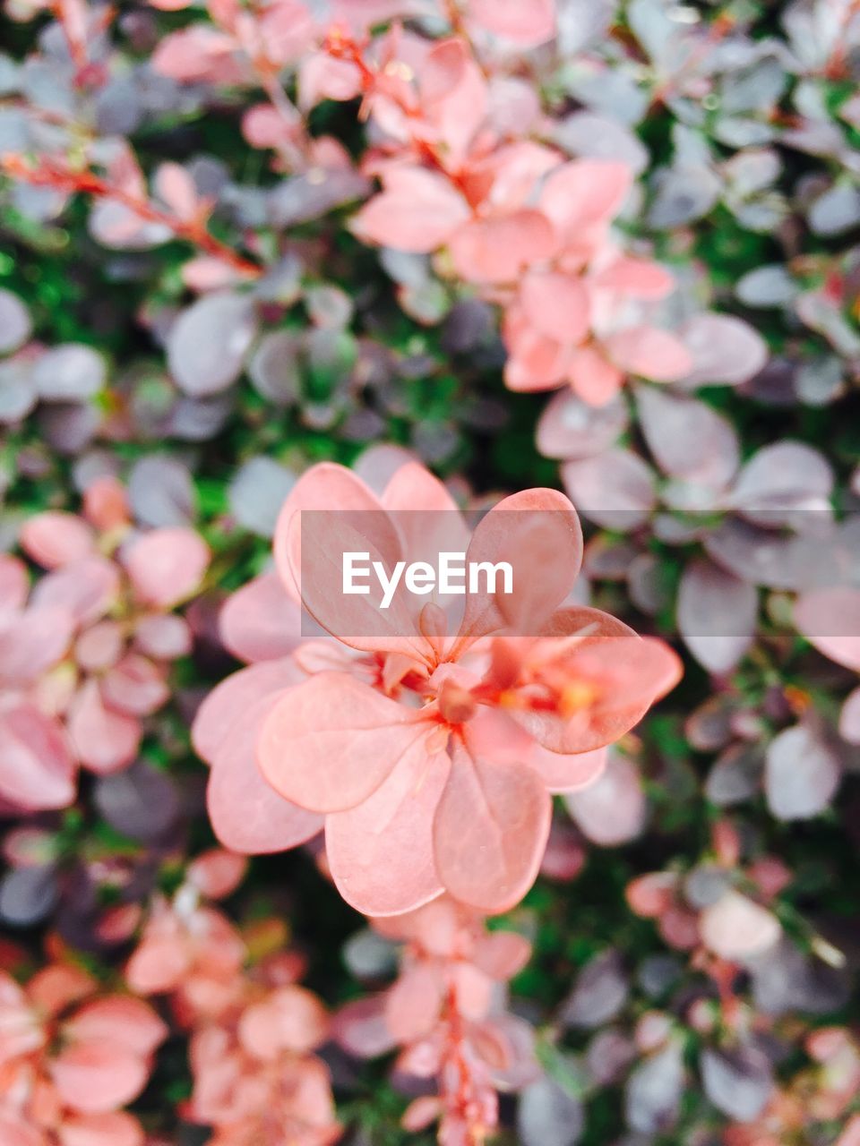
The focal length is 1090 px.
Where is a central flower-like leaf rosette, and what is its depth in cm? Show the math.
Pixel: (429, 697)
Edge pixels: (332, 876), (549, 491)
Size in the image = sqrt((549 - 332)^2 + (876 - 491)^2) = 442 px
Real size ≈ 4.5 cm
Distance from the camera = focal length * real size / size in the image = 1090 * 4.5 / 442 = 11.1 cm
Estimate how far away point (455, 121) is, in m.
0.174
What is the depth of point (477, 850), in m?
0.105
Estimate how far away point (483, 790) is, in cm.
10.9
